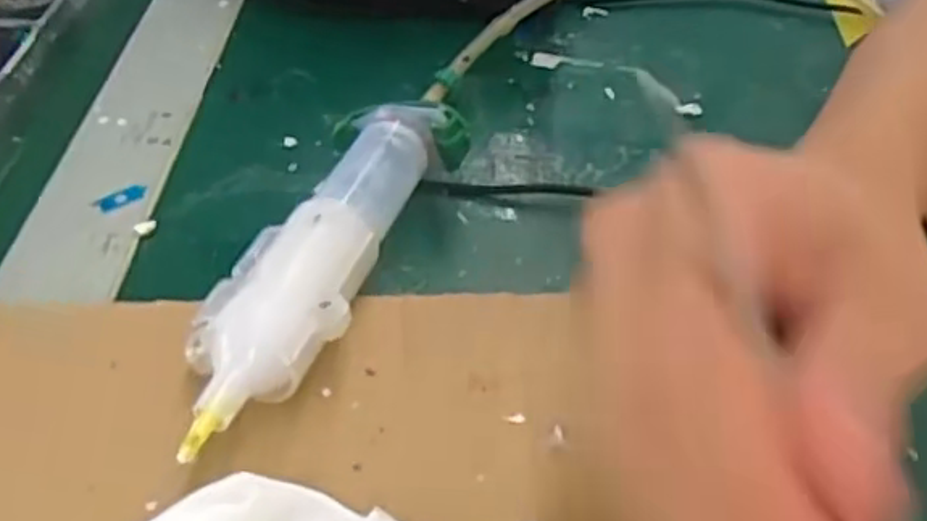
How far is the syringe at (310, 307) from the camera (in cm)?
27.7
